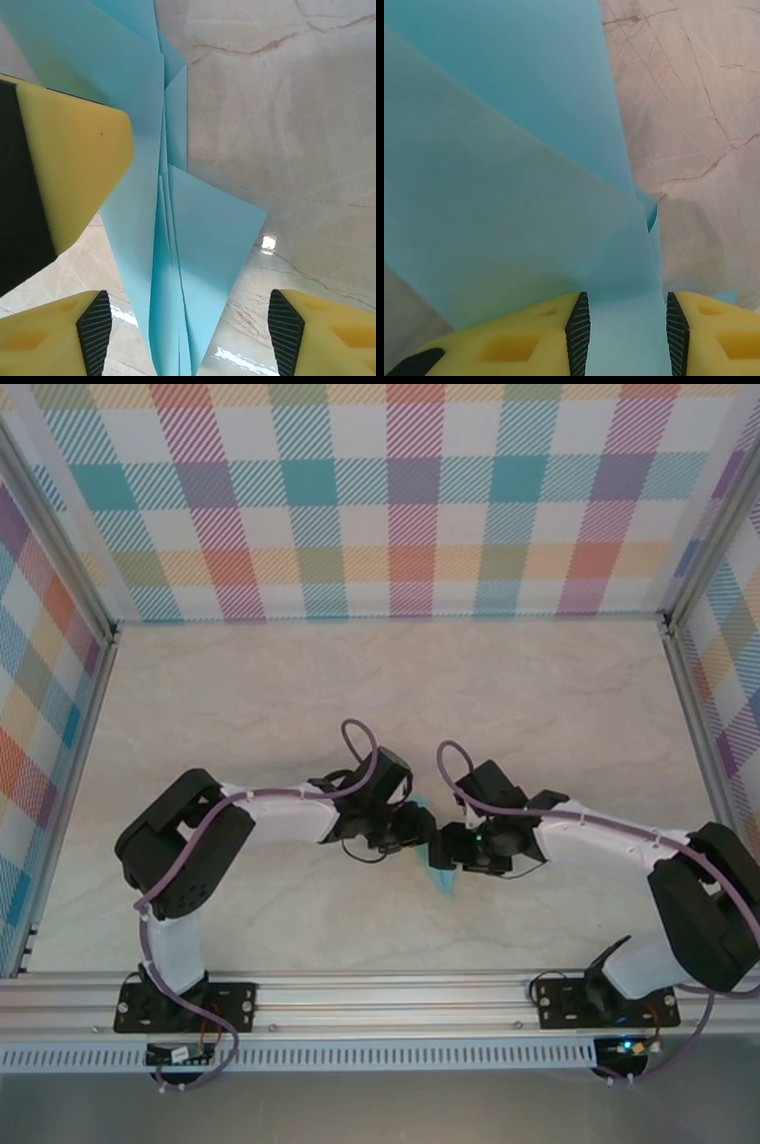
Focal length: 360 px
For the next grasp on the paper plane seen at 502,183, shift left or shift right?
Left

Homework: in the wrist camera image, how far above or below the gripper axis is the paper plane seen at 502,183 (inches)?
Up 1.6 inches

